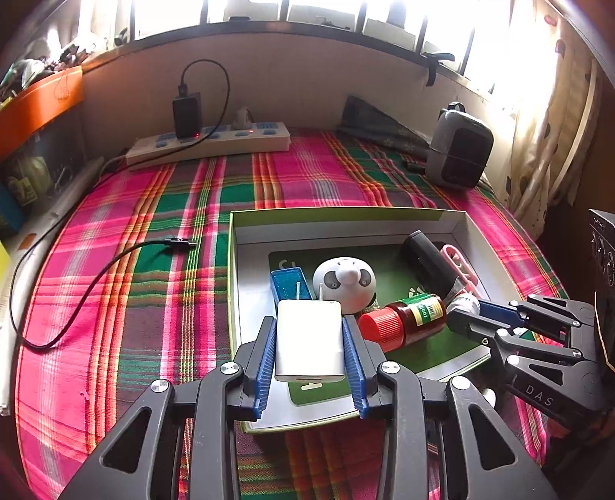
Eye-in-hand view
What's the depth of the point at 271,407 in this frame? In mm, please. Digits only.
117

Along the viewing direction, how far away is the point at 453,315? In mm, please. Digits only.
148

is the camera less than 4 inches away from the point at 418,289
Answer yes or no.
no

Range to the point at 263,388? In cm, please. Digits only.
7.6

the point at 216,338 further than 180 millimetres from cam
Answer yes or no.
no

